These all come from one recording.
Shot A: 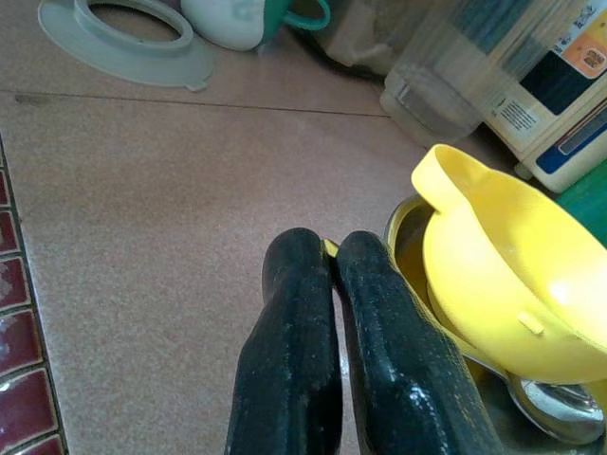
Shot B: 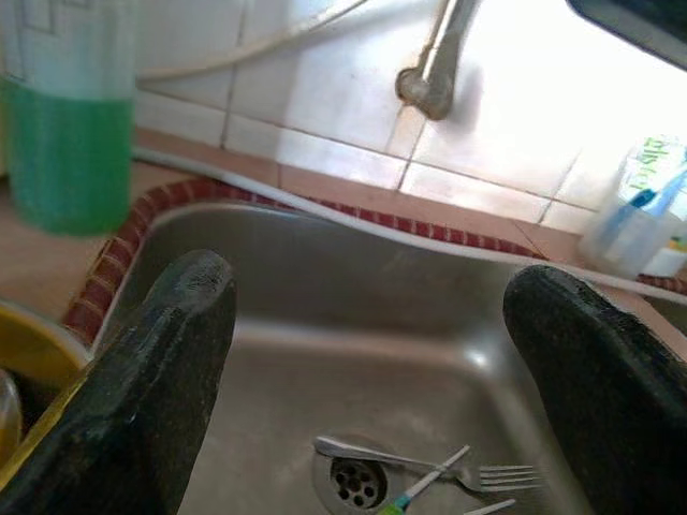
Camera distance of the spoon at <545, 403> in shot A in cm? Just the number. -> 18.1
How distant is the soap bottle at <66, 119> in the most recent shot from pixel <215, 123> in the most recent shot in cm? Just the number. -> 20.2
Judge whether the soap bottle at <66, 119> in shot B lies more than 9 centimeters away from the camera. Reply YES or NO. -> YES
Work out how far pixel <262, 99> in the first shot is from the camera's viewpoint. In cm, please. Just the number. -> 26.6
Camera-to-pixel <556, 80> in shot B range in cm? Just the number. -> 43.6
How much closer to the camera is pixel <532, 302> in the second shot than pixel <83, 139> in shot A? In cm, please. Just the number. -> 8.6
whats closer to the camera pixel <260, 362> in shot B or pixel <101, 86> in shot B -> pixel <101, 86> in shot B
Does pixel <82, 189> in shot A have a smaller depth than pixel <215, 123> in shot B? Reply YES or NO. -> YES
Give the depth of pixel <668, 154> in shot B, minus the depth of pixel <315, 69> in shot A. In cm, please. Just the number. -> 5.2
